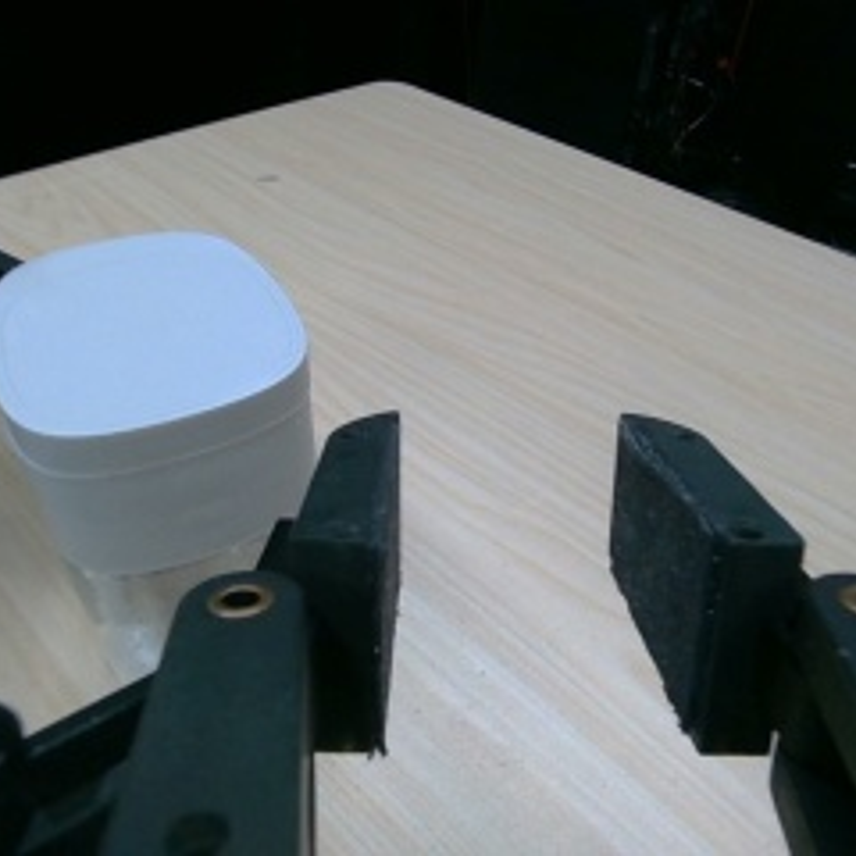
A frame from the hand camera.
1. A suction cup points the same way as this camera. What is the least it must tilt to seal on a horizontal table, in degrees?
Around 49 degrees
